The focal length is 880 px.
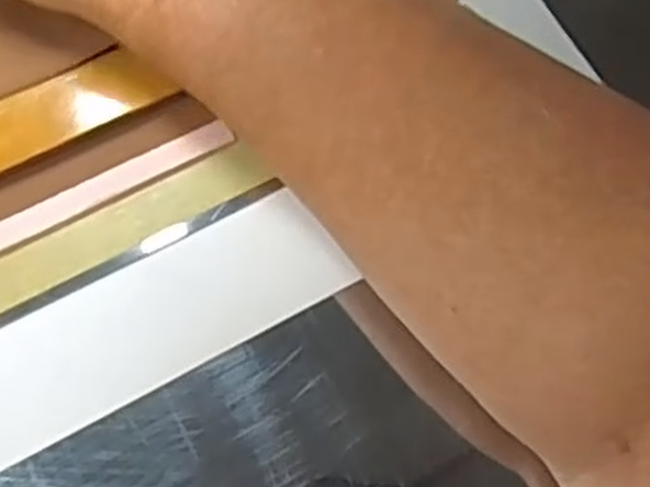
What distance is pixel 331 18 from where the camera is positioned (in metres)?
0.243

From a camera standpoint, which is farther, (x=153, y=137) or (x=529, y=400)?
(x=153, y=137)

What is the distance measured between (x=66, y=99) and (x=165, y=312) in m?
0.080

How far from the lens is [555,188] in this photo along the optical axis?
8.74 inches

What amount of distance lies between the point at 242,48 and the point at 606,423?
0.468ft

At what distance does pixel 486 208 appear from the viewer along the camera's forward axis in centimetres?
22.8

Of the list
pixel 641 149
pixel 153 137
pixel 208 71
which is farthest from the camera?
pixel 153 137

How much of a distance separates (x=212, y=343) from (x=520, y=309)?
0.104 m

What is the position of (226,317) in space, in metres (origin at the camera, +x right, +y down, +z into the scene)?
(-0.031, 0.023, 0.287)

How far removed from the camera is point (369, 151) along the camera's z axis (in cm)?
24.1

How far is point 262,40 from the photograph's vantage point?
9.70 inches

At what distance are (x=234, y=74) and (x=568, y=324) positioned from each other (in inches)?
4.60

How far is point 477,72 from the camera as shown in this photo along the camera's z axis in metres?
0.237

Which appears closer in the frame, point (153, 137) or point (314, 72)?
point (314, 72)

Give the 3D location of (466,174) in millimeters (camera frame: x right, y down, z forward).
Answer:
(38, -18, 231)

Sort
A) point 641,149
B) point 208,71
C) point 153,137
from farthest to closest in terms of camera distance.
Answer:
point 153,137 → point 208,71 → point 641,149

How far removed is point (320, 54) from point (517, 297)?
0.086m

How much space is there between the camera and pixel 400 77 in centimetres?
23.8

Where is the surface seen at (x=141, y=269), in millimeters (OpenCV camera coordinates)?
(-59, 8, 288)

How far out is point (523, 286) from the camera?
225mm

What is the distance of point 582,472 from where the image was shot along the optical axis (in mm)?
243

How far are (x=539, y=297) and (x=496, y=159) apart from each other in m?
0.037
